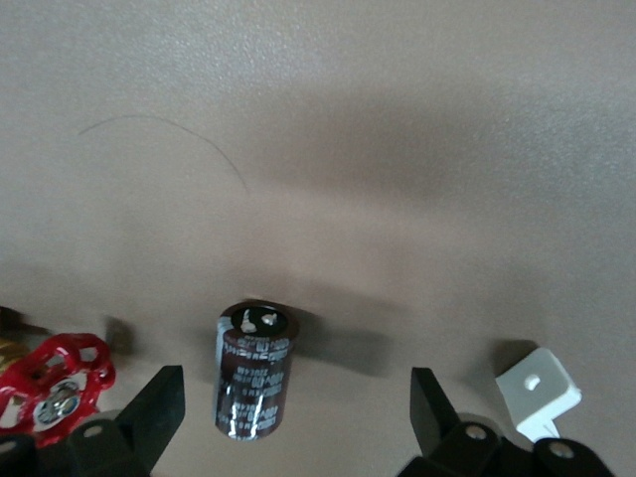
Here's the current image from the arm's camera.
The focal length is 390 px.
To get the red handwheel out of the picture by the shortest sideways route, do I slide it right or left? left
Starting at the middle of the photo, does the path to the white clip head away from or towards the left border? away from
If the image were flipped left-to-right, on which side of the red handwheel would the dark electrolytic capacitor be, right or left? left
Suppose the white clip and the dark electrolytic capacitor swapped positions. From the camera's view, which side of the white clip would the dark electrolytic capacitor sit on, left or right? right
